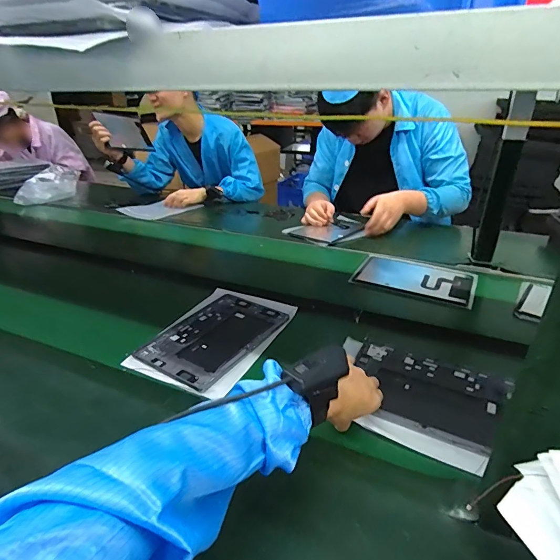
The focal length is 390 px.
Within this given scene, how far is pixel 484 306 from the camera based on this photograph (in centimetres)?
97.4

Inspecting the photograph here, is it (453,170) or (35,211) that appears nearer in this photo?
(453,170)

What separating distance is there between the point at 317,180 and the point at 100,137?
84.2 centimetres

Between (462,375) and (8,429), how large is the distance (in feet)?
2.283

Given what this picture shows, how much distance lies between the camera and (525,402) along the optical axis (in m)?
0.327

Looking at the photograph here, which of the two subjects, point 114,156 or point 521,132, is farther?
point 114,156

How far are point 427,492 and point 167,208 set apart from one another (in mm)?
1353

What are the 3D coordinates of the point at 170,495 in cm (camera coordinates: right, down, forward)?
(-7.3, 14.3, 26.0)

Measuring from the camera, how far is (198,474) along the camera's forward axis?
0.284 metres

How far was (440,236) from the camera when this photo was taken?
1.355 meters

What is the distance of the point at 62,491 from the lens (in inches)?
9.21

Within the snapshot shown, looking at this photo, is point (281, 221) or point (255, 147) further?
point (255, 147)

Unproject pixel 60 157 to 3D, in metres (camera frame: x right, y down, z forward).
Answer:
(-1.254, -0.700, 2.220)

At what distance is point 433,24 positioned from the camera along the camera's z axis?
0.909 ft

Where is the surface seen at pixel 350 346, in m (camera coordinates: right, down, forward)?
(0.125, 0.118, 0.689)

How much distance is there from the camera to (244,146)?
1.616 metres

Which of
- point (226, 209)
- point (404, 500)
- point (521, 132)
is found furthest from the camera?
point (226, 209)

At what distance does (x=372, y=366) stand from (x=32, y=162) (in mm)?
2203

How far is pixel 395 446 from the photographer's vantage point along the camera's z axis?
0.498m

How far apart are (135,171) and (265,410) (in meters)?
1.559

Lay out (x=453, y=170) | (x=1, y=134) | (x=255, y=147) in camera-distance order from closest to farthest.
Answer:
(x=453, y=170)
(x=1, y=134)
(x=255, y=147)

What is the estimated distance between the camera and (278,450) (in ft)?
1.133

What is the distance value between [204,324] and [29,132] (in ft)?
6.781
